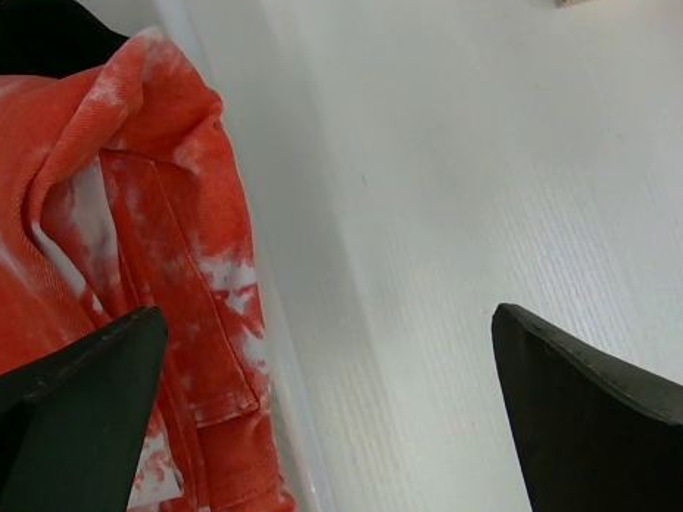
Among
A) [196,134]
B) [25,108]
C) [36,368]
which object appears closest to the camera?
[36,368]

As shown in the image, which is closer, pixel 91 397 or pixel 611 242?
pixel 91 397

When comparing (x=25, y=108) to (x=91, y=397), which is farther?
(x=25, y=108)

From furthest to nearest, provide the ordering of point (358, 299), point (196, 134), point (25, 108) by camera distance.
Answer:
point (358, 299) > point (196, 134) > point (25, 108)

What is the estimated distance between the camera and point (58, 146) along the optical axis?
0.184m

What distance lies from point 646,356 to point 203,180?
314 millimetres

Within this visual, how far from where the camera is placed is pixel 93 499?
10.6 centimetres

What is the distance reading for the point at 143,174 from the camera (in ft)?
0.870

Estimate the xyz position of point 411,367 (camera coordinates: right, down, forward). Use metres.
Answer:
(0.046, 0.073, 0.380)

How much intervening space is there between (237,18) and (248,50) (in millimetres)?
24

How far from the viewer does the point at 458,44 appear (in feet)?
1.281

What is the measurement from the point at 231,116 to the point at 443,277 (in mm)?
177

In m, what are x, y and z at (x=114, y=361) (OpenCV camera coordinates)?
(-0.046, 0.021, 0.115)

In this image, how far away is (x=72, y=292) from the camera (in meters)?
0.201

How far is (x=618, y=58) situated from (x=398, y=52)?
15.2cm

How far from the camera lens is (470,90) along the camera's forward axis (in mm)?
390

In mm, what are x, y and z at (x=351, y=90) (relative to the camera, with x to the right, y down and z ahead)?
(6, -112, 386)

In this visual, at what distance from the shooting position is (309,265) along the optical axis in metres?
0.379

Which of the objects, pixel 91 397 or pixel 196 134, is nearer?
pixel 91 397

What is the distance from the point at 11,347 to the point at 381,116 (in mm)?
259

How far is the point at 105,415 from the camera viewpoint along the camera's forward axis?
11.1 cm

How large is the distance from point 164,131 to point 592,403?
0.694 ft

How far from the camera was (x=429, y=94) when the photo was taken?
15.28 inches
